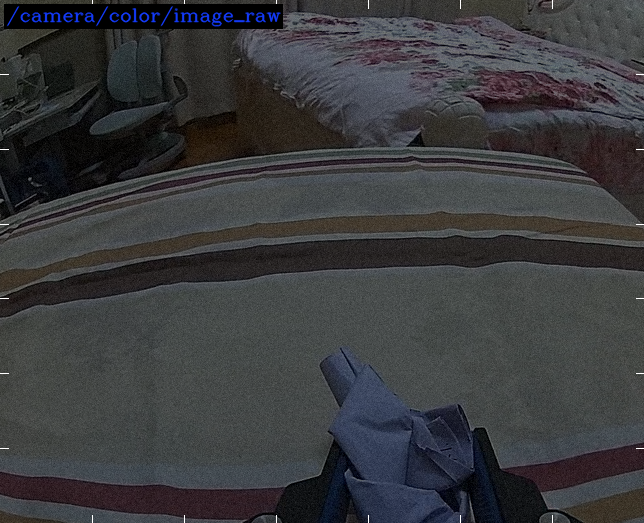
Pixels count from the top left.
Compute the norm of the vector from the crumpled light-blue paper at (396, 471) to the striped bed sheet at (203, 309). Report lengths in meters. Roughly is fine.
0.15 metres.
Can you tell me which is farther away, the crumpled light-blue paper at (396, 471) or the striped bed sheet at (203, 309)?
The striped bed sheet.
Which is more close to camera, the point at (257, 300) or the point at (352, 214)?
The point at (257, 300).
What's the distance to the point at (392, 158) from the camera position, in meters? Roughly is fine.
0.36 metres.
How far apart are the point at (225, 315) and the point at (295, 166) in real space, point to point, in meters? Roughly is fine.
0.19 metres.
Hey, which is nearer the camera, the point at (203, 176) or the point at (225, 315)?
The point at (225, 315).
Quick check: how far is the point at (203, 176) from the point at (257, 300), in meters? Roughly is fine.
0.20 metres.
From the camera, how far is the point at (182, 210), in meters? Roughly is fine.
0.32 metres.
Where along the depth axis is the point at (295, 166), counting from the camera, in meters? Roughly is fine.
0.36 metres.
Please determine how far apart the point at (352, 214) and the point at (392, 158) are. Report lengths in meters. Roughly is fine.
0.11 metres.
